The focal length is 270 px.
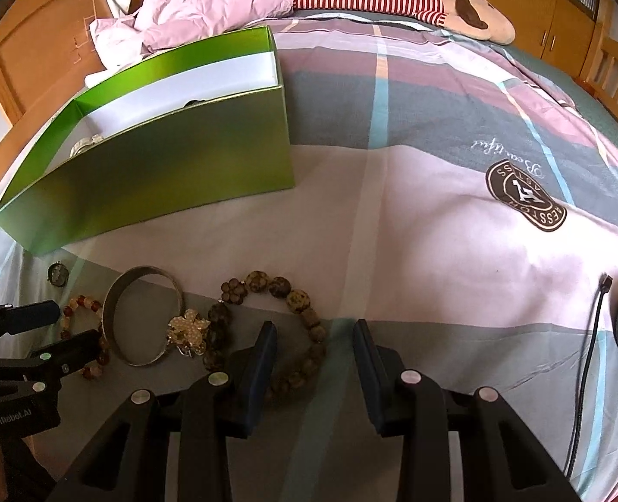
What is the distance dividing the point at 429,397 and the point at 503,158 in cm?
22.7

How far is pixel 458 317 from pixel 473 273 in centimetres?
3.0

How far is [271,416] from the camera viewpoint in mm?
102

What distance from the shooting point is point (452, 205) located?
0.513 ft

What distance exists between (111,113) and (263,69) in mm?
209

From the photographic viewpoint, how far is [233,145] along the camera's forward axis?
0.132 metres

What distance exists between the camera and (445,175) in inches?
6.80

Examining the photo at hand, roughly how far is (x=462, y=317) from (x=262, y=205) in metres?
0.134

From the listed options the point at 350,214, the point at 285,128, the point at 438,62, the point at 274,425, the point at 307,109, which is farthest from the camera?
the point at 438,62

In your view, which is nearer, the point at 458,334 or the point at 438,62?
the point at 458,334

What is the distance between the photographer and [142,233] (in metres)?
0.160

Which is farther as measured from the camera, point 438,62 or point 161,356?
point 438,62

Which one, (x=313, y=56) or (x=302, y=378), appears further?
(x=313, y=56)

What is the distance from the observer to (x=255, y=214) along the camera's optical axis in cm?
16.1

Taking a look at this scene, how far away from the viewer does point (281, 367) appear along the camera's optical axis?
11.5 centimetres

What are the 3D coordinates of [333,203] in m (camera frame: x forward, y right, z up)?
(0.162, 0.015, 0.029)

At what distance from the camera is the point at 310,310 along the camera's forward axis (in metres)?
0.124

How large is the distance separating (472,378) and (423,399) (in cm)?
6.8

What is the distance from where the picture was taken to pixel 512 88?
27.3cm

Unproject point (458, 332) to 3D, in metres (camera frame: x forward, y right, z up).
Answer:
(0.116, 0.077, -0.041)

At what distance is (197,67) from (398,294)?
311 millimetres

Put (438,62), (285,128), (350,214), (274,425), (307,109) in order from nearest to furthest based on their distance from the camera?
1. (274,425)
2. (285,128)
3. (350,214)
4. (307,109)
5. (438,62)

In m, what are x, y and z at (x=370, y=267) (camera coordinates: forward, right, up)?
(0.138, 0.033, -0.009)
